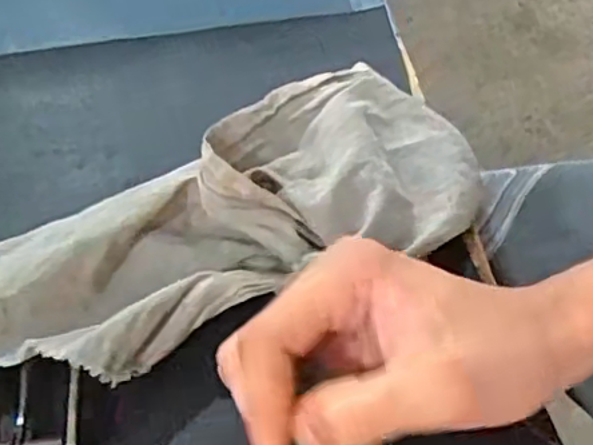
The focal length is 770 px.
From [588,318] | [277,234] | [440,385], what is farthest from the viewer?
[277,234]

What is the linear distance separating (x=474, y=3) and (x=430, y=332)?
1.605 meters

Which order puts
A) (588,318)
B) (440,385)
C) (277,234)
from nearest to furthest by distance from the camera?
(440,385), (588,318), (277,234)

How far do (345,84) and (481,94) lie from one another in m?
1.276

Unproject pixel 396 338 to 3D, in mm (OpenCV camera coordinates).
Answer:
(30, 35, 232)

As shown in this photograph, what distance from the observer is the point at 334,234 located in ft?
1.037

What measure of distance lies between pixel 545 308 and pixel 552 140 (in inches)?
52.33

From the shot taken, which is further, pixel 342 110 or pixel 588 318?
pixel 342 110

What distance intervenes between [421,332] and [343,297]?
27 millimetres

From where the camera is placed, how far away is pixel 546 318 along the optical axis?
252 mm

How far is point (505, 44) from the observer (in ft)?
5.393

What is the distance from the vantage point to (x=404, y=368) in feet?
0.741

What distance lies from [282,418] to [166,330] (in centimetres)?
8.2

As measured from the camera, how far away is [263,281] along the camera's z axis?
30.2 centimetres

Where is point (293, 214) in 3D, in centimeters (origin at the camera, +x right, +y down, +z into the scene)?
(-0.1, -0.3, 31.1)

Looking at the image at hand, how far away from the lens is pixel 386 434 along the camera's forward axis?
21.7 cm

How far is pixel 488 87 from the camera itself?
5.136 feet

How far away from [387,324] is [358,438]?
1.44 inches

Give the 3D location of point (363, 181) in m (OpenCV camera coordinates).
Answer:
(0.028, -0.017, 0.313)

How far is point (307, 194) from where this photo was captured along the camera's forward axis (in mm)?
315

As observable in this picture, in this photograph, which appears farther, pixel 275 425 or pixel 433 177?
pixel 433 177

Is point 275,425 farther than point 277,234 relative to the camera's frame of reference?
No

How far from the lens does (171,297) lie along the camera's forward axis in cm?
29.7
